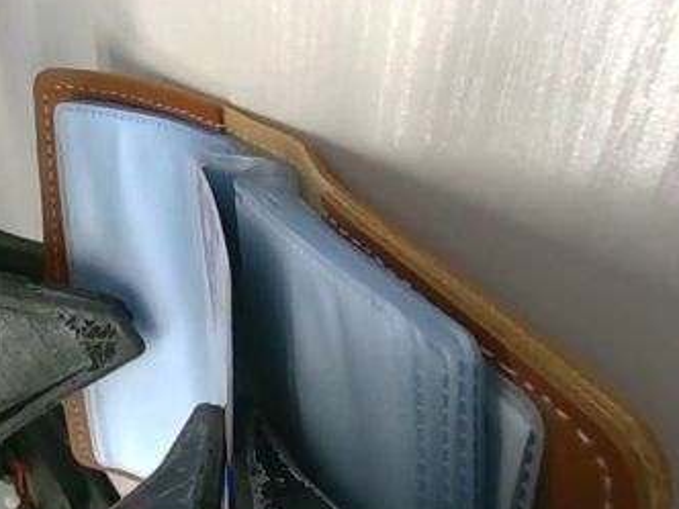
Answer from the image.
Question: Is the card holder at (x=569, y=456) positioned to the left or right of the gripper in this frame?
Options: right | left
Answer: right

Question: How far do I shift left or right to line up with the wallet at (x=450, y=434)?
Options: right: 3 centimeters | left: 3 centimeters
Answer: right: 3 centimeters

